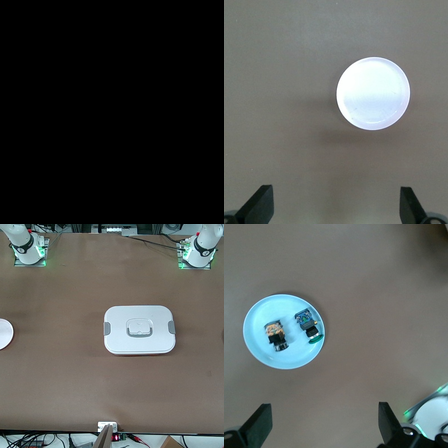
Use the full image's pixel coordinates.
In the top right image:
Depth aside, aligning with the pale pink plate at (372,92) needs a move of 6.6 centimeters right and 6.7 centimeters up.
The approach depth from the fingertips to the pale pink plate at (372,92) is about 40.3 centimeters.
